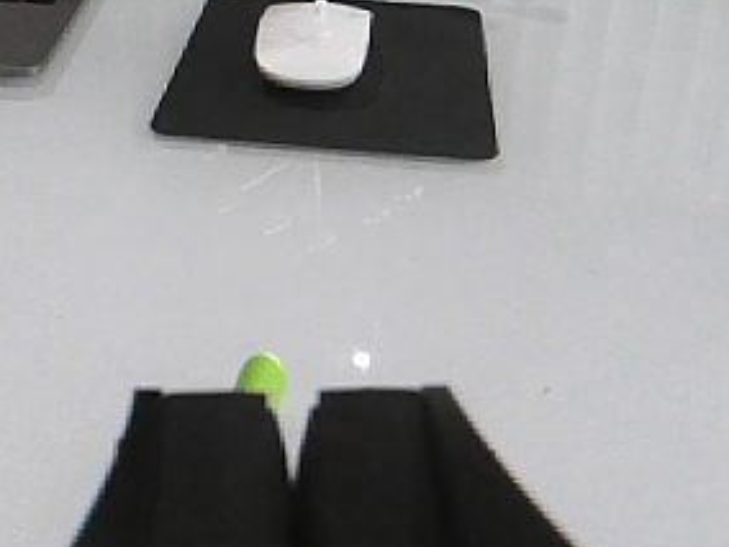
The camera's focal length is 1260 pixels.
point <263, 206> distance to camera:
53.0 centimetres
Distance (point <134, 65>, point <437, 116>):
16.3 centimetres
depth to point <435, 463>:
10.8 centimetres
